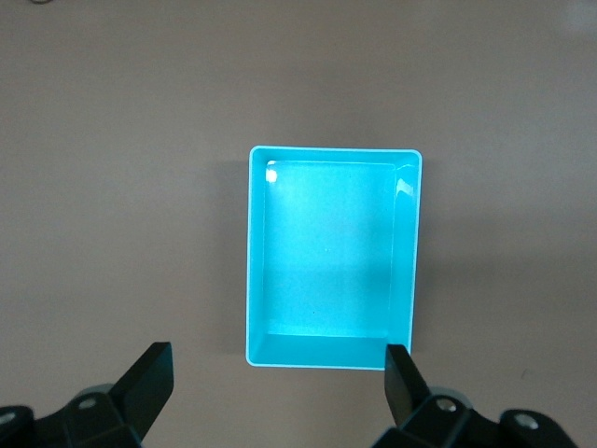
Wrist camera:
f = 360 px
Next, the distance between the spot at x=544, y=382 and the spot at x=508, y=38. [cm] Return JSON. -> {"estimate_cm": 59.3}
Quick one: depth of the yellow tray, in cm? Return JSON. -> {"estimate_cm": null}
Tell me which of the spot at x=394, y=386 and the blue bin is more distant from the lens. Return JSON. -> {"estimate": "blue bin"}
I'd like the distance from the camera to the spot at x=546, y=142. [cm] Return JSON. -> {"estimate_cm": 60.1}
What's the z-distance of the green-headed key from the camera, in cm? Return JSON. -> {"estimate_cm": null}
